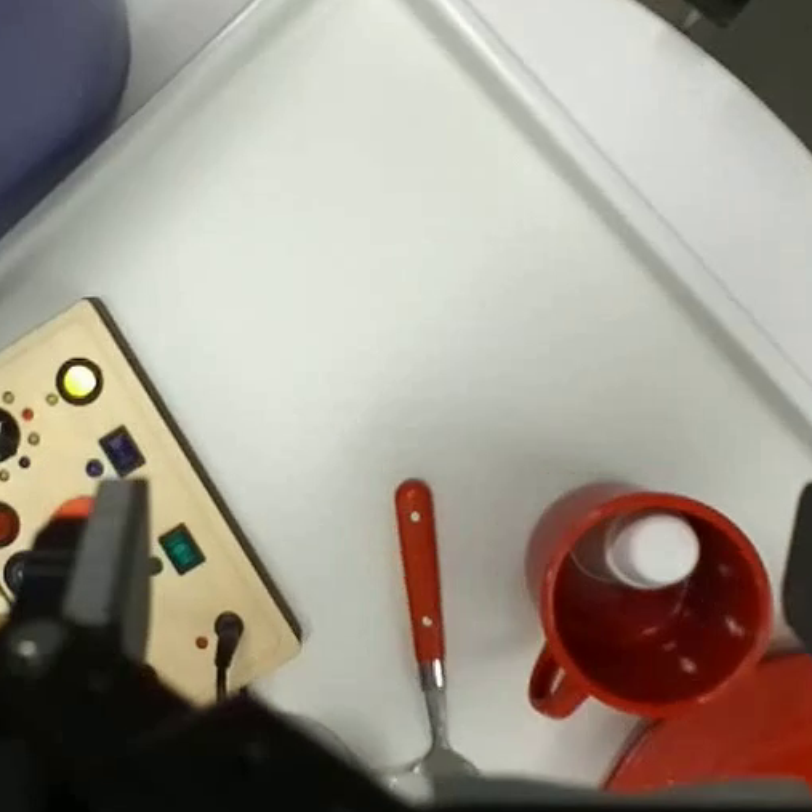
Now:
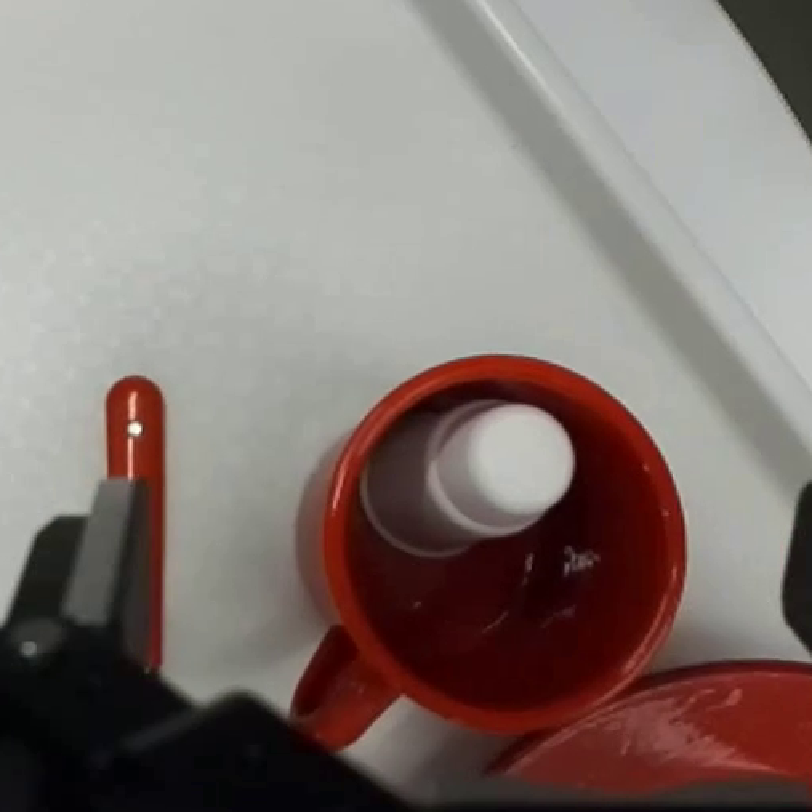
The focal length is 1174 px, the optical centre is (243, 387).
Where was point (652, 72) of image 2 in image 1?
[761, 233]
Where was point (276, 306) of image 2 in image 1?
[500, 426]
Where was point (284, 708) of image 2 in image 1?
[525, 679]
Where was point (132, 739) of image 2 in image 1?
on the gripper
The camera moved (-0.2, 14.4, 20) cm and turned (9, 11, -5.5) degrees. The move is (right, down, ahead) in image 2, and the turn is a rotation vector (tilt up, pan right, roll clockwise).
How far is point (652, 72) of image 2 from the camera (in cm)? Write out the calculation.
Same point in image 1: (761, 233)
Lens distortion: small
Without the rotation = (761, 233) rotated by (-9, -11, 5.5) degrees = (511, 459)
Shift in y = 459 - 72 = 387 px
Pixels from centre = 459 - 387 = 72 px
Depth = (focal length · move down - pixels from centre · move ahead) / shift = (1174 · 14.4 - 72 · 20) / 387 = (16905.6 - 1440) / 387 = 15465.6 / 387 = 40.0 cm
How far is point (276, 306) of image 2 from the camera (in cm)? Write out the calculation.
Same point in image 1: (500, 426)
Lens distortion: small
Without the rotation = (500, 426) rotated by (-9, -11, 5.5) degrees = (259, 624)
Shift in y = 624 - 306 = 318 px
Pixels from centre = 624 - 387 = 237 px
Depth = (focal length · move down - pixels from centre · move ahead) / shift = (1174 · 14.4 - 237 · 20) / 318 = (16905.6 - 4740) / 318 = 12165.6 / 318 = 38.3 cm
